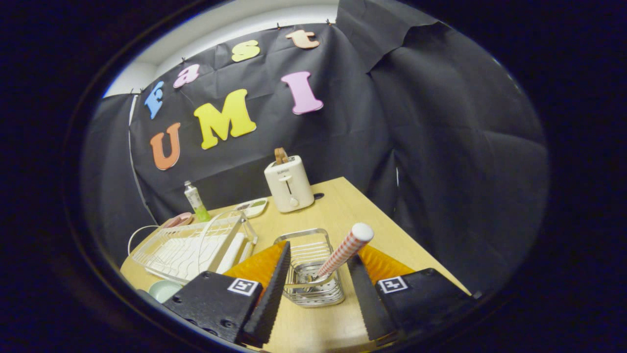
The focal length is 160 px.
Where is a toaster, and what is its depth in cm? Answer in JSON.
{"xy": [286, 175], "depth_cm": 44.7}
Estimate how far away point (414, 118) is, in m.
0.531
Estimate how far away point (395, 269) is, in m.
0.081
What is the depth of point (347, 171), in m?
0.837
